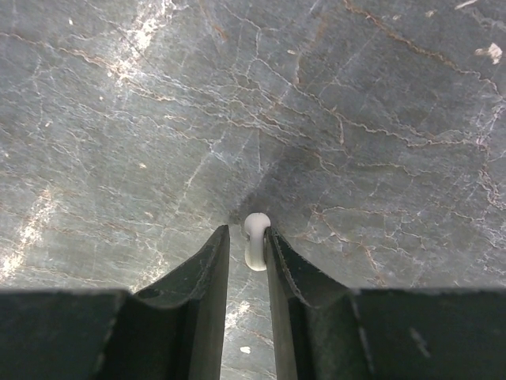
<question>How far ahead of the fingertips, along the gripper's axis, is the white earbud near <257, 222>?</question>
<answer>0.3 inches</answer>
